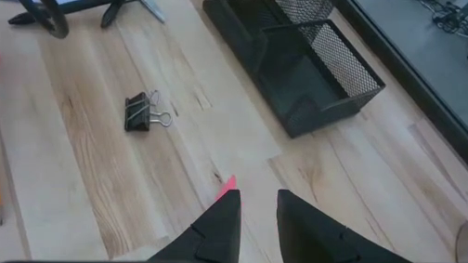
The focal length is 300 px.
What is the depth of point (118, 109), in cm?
26.9
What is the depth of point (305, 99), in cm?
27.8
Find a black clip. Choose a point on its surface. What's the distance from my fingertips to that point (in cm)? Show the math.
Where the fingertips would meet: at (259, 199), depth ≈ 10.9 cm
Black clip: at (138, 111), depth ≈ 26.2 cm
Forward = object depth - fingertip depth = 26.2 - 10.9 = 15.3 cm
Right of the fingertips ≈ -9.0 cm
Down from the fingertips ≈ -5.0 cm
Distance = √(forward² + right² + down²) = √(15.3² + (-9.0)² + (-5.0)²) = 18.4 cm
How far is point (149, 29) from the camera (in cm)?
32.7
